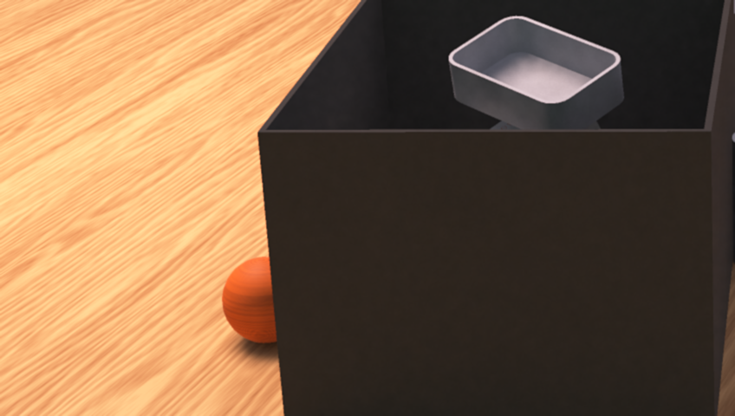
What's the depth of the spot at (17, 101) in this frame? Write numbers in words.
seven feet
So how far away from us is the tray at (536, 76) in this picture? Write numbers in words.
five feet
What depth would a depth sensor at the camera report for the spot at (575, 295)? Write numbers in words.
four feet
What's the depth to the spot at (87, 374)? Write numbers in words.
five feet
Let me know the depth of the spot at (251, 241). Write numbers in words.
six feet
